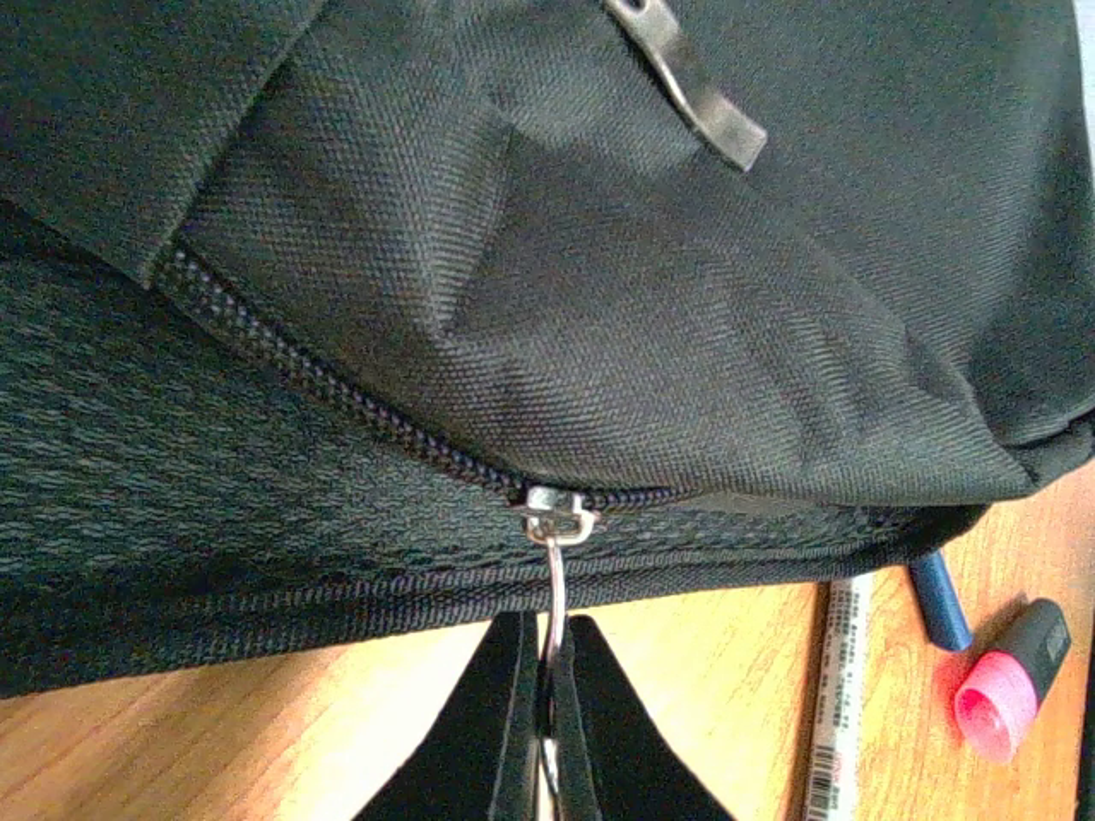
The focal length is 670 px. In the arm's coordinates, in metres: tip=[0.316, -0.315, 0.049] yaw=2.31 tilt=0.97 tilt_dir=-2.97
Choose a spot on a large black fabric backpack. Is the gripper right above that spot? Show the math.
Large black fabric backpack: at (363, 272)
Spot straight below the gripper: (420, 653)
Offset right in the picture: about -0.034 m
Offset up in the picture: about 0.047 m
Picture right, in the arm's axes = (cos(yaw), sin(yaw)) = (cos(2.31), sin(2.31)) = (-0.674, 0.739)
Picture up, in the arm's axes = (-sin(yaw), cos(yaw)) = (-0.739, -0.674)
Move = offset right * picture right + offset up * picture up = -0.034 * (-0.674, 0.739) + 0.047 * (-0.739, -0.674) = (-0.012, -0.057) m
Goal = tip + move = (0.316, -0.315) + (-0.012, -0.057) = (0.304, -0.372) m
Length of the move = sqrt((-0.012)^2 + (-0.057)^2) = 0.058 m
Lined up (within 0.02 m)? 0.058 >= 0.02, so no
